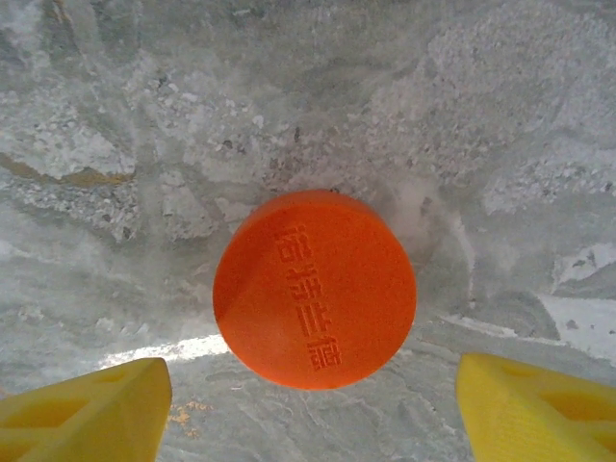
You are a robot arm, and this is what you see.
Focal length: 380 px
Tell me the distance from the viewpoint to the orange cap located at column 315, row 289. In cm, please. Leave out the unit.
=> 9.1
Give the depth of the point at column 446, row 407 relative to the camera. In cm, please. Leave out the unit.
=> 12.2
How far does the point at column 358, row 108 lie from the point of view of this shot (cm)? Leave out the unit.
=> 9.8
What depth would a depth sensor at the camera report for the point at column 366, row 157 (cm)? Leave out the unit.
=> 10.1
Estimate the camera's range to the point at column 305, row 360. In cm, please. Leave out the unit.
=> 9.6
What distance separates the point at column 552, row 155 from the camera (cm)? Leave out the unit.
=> 10.1
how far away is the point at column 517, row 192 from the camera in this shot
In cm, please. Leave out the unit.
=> 10.4
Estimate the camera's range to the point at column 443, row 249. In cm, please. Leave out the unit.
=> 10.8
